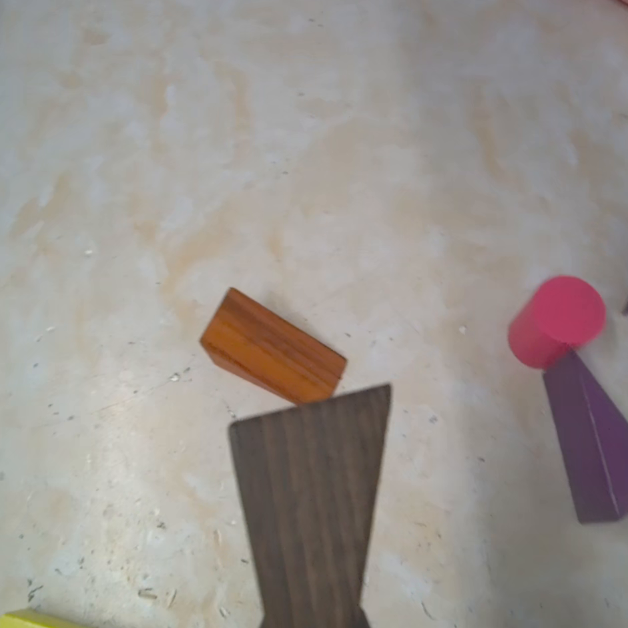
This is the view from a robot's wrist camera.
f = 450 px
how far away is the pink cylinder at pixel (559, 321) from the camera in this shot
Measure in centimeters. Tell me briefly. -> Looking through the camera, the pink cylinder at pixel (559, 321) is about 18.5 cm away.
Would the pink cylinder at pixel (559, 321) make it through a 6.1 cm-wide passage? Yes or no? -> Yes
